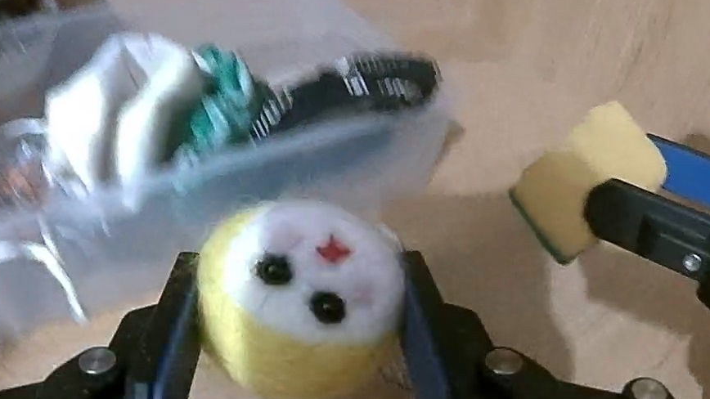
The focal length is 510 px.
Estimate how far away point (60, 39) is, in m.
0.28
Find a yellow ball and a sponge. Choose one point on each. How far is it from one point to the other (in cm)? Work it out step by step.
Yellow ball: pixel (299, 288), depth: about 9.5 cm
Sponge: pixel (608, 147), depth: about 15.2 cm
Offset in the image plane: about 11.1 cm
Depth offset = 15.2 - 9.5 = 5.7 cm
Total distance = sqrt(offset in the image plane^2 + depth offset^2) = sqrt(11.1^2 + 5.7^2) = 12.5 cm
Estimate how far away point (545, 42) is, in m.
0.43
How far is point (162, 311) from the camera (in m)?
0.09
